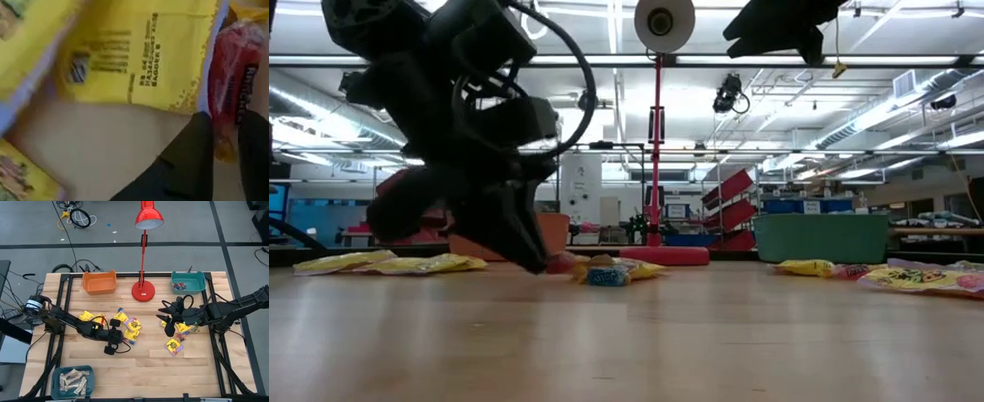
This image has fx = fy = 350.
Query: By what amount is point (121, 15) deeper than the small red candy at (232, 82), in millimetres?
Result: 24 millimeters
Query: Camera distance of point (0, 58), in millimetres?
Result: 142 millimeters
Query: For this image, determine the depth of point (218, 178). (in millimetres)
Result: 113 millimeters
